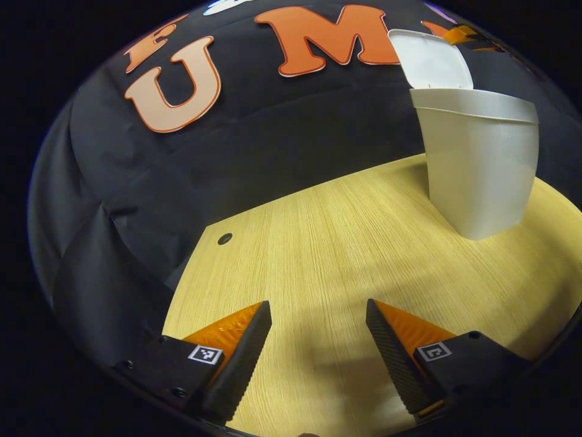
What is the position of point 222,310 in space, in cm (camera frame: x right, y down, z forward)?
(-13.0, 18.7, 29.9)

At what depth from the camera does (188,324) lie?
11.58 inches

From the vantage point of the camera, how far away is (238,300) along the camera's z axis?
0.31 metres

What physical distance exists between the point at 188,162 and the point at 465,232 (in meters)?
0.60

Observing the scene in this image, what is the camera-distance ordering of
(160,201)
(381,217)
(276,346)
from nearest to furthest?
(276,346) < (381,217) < (160,201)

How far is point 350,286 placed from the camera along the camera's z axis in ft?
0.81

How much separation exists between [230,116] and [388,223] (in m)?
0.42

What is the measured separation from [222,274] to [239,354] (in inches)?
13.30

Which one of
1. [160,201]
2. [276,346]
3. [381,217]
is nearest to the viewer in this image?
[276,346]

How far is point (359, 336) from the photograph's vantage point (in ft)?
0.59

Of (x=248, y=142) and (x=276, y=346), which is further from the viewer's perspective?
(x=248, y=142)

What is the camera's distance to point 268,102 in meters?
0.35

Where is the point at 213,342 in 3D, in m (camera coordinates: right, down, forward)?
(-0.048, 0.079, 0.082)

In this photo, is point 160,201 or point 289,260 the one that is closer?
point 289,260

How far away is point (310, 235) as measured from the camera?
1.224ft

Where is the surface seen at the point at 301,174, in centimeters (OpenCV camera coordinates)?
(2.4, -12.8, 48.2)

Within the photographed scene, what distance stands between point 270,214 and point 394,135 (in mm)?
411

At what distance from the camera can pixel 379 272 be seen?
0.804 feet

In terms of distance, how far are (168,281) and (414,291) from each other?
0.68m

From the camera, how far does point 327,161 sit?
463 mm

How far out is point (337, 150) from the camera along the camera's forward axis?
0.44 m

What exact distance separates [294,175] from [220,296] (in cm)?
36.4

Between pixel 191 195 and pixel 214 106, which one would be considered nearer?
pixel 214 106
